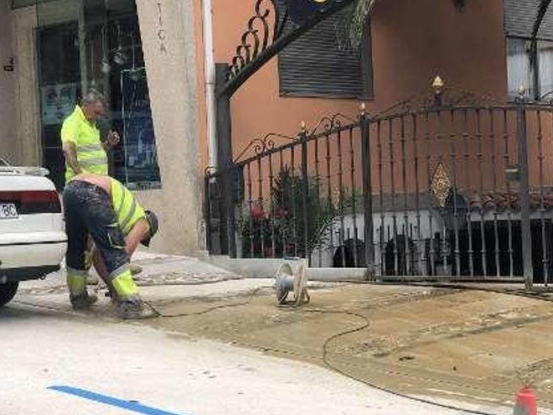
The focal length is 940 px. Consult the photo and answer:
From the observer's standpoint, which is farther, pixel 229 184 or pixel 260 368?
pixel 229 184

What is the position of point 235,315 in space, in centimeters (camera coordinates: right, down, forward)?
(-36, 93, 805)

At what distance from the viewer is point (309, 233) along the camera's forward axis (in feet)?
35.6

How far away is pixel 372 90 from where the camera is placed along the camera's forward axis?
46.3ft

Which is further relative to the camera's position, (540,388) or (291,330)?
(291,330)

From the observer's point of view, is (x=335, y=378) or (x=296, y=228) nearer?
(x=335, y=378)

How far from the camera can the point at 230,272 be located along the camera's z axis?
10.8 m

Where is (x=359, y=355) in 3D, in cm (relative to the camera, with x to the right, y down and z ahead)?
(58, 105, 660)

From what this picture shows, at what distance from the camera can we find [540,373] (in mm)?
6135

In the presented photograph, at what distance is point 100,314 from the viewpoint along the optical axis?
27.1 ft

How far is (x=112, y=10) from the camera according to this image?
12588mm

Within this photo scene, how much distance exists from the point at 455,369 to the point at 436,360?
0.26 m

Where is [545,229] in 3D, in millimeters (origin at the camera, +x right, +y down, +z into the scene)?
(3050, 247, 10599)

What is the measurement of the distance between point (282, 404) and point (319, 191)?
20.7 feet

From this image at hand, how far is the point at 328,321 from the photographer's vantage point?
7714 millimetres

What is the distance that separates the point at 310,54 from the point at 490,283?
5.05 metres

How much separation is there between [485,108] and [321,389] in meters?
4.26

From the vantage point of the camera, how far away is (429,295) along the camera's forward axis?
29.2 ft

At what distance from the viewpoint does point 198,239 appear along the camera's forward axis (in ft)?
36.7

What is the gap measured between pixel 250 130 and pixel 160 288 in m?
3.15

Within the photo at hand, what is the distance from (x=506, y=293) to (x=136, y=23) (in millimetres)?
6179

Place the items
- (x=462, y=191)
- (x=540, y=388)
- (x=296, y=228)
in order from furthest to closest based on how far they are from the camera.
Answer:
(x=462, y=191)
(x=296, y=228)
(x=540, y=388)

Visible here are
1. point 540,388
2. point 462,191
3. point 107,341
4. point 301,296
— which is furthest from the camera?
point 462,191
